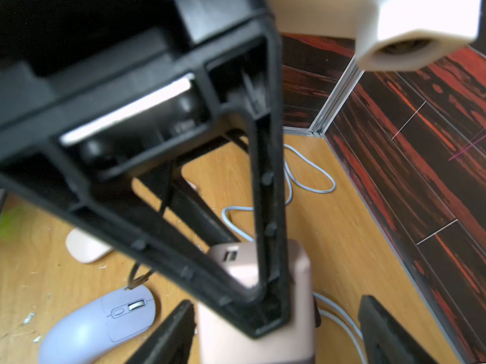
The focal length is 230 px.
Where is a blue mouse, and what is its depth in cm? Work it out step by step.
Position in the image: (120, 315)
Opposite edges: (81, 308), (108, 351)
Size in pixels = √((108 - 81)² + (351 - 308)²) = 51 px
True size ≈ 5.5 cm
Depth = focal length × true size / size in pixels = 230 × 5.5 / 51 = 24.8 cm
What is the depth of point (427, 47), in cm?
8.1
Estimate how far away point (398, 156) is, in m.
0.57
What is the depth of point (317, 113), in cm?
78.6
